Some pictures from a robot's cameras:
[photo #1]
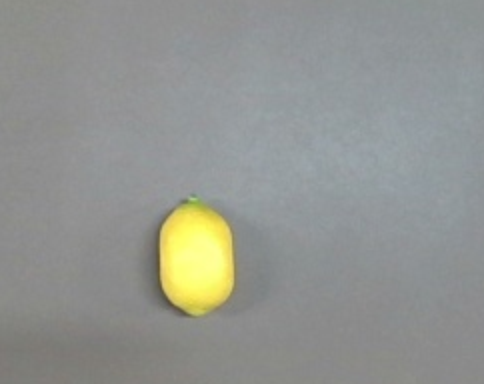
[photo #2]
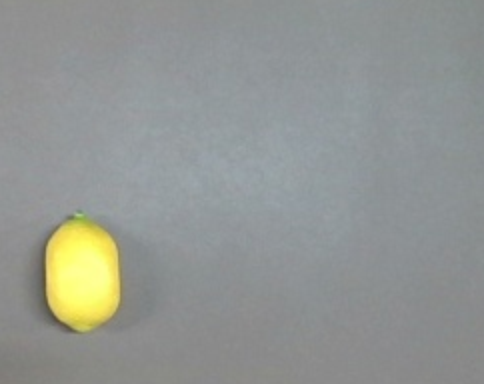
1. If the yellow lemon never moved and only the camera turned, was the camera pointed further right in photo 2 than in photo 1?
Yes.
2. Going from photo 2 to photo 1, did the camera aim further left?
Yes.
